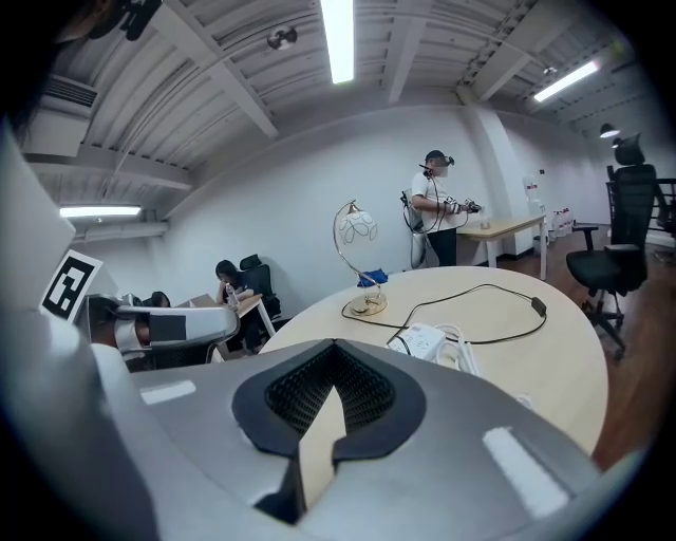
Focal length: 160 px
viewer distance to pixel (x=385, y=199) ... 174.4 cm
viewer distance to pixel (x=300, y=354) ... 8.4 cm
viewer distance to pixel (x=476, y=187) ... 165.8 cm
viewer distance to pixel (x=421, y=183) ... 119.4 cm
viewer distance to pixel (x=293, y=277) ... 196.6 cm
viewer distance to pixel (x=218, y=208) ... 188.7 cm
